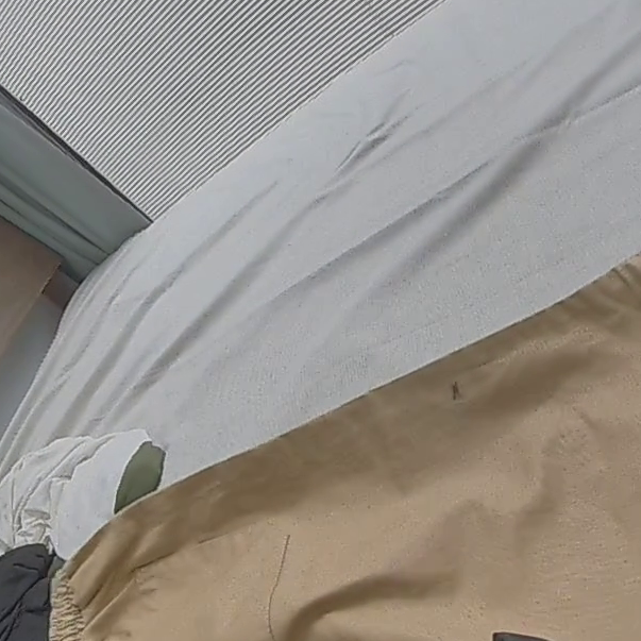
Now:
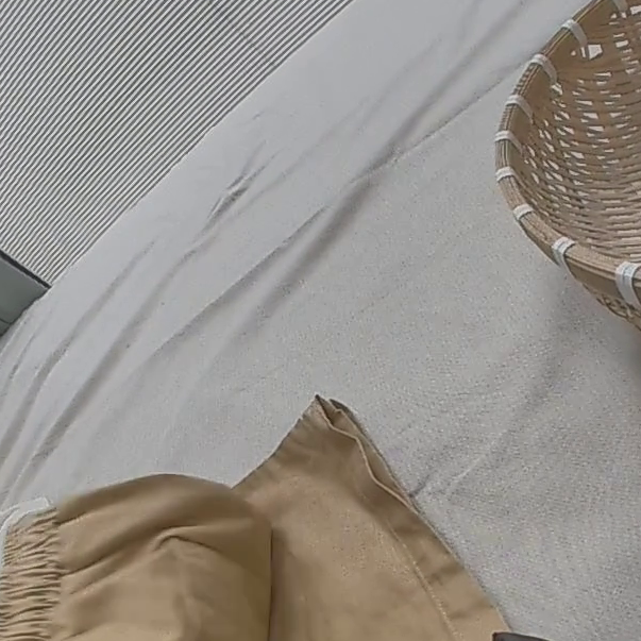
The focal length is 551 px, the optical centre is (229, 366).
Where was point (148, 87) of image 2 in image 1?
[277, 28]
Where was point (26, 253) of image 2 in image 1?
[130, 185]
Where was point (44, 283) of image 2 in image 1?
[147, 217]
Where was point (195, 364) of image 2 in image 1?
[328, 309]
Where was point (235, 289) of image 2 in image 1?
[378, 237]
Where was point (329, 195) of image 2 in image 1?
[489, 151]
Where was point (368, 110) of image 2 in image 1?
[531, 69]
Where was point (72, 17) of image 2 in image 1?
out of view
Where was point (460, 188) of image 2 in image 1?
out of view
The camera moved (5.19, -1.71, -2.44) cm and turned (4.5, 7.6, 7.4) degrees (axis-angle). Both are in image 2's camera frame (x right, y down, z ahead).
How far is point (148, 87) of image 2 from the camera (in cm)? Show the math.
In image 1: (277, 28)
Lens distortion: too large to triangulate
Depth by eye ≈ 116.2 cm
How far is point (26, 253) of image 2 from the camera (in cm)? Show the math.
In image 1: (130, 185)
Lens distortion: too large to triangulate
Depth by eye ≈ 141.6 cm
